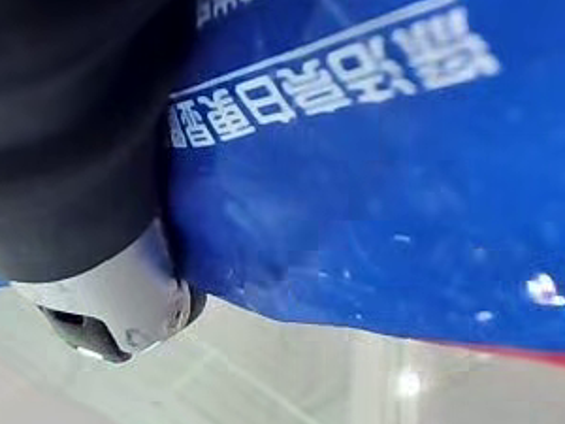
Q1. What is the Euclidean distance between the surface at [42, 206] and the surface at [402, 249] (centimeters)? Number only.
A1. 5.0

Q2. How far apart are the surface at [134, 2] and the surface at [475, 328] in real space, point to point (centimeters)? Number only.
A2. 5.5

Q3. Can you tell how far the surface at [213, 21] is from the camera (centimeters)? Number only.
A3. 6.5

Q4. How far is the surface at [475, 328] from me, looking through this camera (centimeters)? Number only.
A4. 7.0

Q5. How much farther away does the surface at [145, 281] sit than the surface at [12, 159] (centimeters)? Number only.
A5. 3.4

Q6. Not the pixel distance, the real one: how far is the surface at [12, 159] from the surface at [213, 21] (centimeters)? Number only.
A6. 3.2

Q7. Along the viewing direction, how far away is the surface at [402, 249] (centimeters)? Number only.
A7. 7.0

